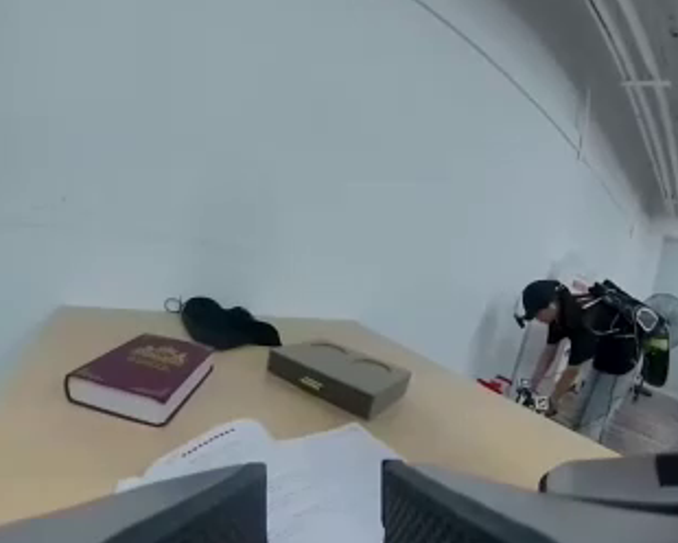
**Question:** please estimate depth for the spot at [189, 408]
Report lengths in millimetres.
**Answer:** 432 millimetres

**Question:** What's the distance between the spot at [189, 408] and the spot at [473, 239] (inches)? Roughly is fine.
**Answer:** 62 inches

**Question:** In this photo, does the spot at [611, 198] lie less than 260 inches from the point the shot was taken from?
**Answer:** yes

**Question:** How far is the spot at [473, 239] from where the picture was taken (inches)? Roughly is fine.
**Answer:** 65 inches

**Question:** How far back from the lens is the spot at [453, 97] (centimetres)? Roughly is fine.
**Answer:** 141 centimetres

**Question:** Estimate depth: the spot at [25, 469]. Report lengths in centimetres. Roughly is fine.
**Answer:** 22 centimetres

